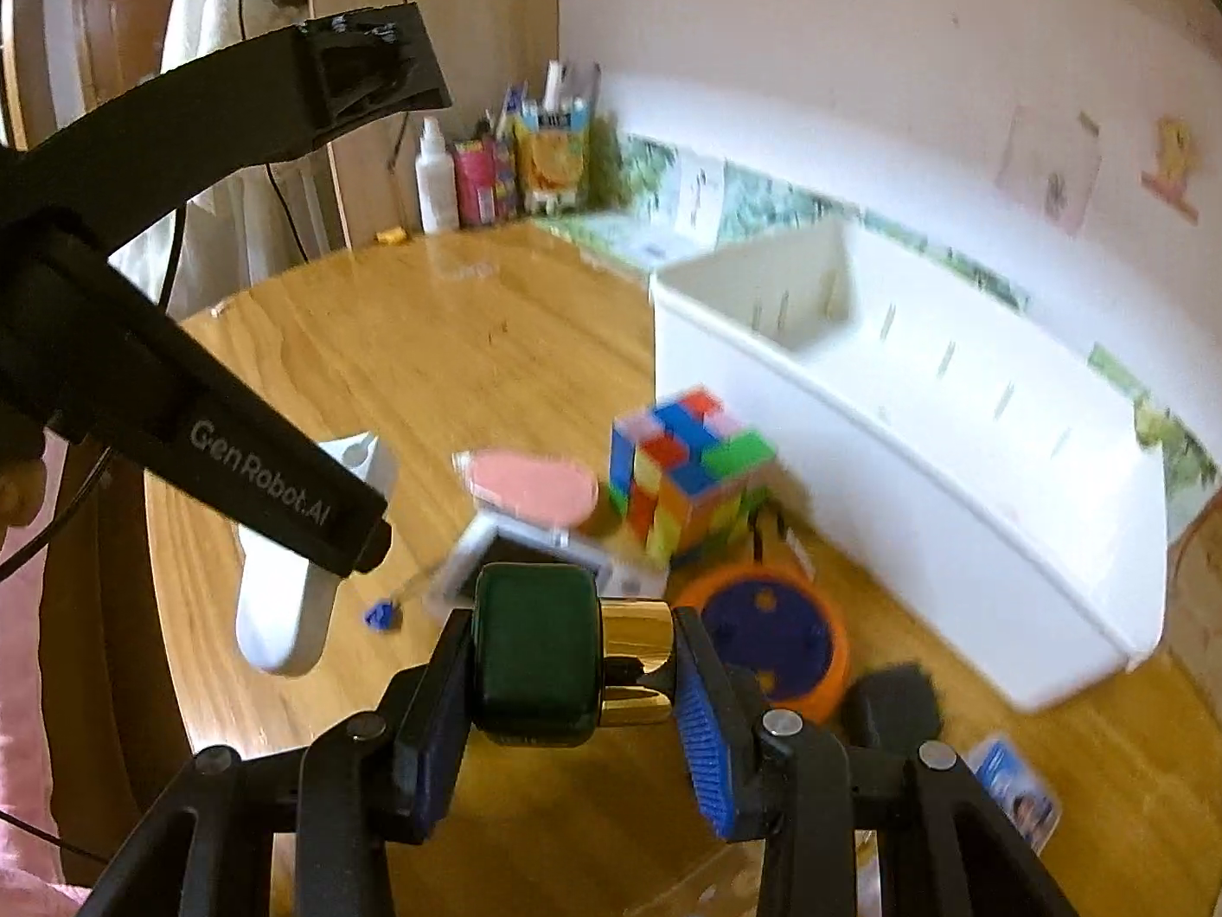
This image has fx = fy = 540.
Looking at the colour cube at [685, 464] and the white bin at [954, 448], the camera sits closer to the colour cube.
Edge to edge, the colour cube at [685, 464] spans 7.5 cm.
